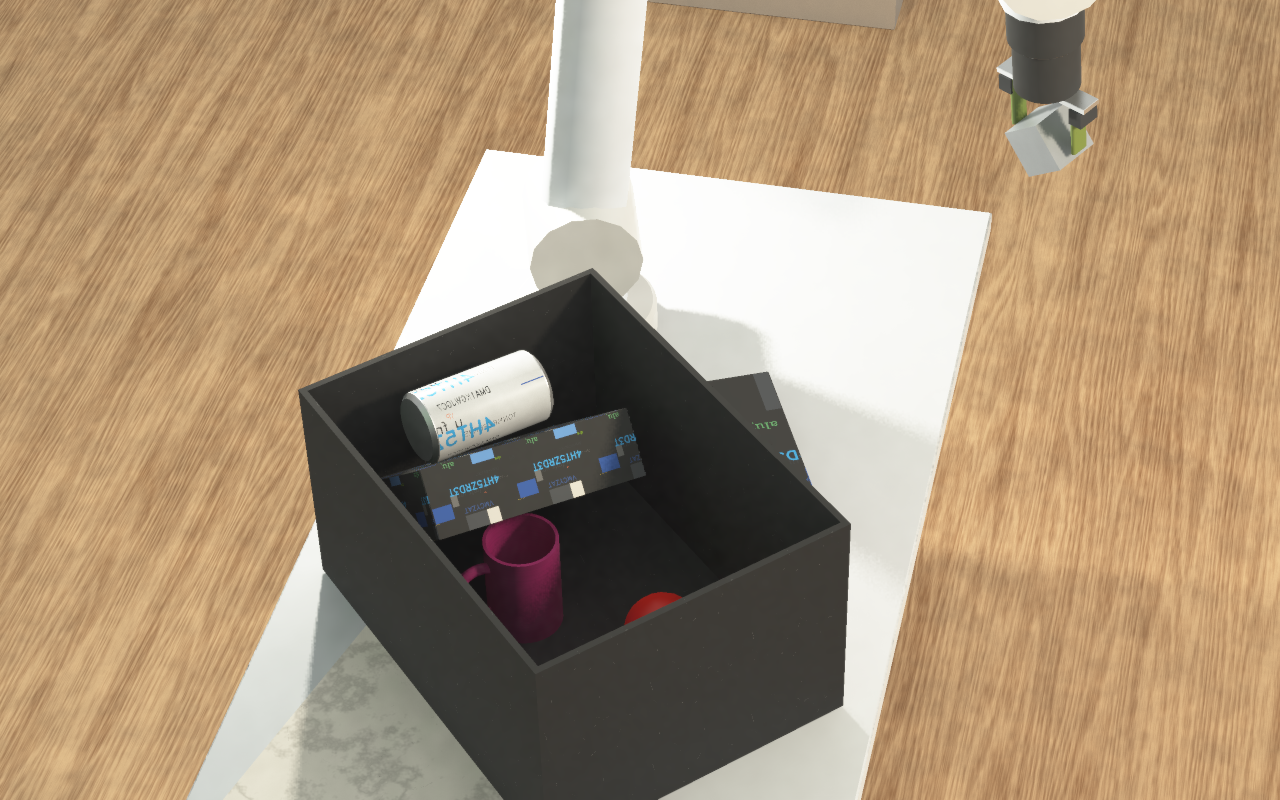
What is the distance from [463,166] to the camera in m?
4.113

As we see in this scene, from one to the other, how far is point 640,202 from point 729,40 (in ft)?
4.755

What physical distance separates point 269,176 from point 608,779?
201.1 cm

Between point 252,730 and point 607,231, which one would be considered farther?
point 607,231

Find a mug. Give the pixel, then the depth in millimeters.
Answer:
(522, 576), 2406 millimeters

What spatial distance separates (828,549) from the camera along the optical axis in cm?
225.9

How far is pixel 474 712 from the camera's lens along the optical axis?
2.309 m

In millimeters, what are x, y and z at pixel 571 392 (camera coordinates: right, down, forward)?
(-64, -7, 2582)

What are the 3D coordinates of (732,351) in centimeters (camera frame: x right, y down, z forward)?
(9.2, -4.8, 276.2)

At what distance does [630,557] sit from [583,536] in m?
0.052

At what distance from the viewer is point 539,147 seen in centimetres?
414.5

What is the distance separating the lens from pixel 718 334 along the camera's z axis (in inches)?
109.53

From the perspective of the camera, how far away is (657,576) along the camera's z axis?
252.1 cm

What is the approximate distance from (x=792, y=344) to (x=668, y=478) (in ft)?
0.981

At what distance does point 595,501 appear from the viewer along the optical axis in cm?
259.6

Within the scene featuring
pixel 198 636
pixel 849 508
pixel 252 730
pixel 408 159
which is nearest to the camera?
pixel 252 730

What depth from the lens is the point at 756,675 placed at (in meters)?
2.304

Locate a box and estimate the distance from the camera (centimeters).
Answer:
(519, 474), 238.7 centimeters

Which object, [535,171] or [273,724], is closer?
[273,724]
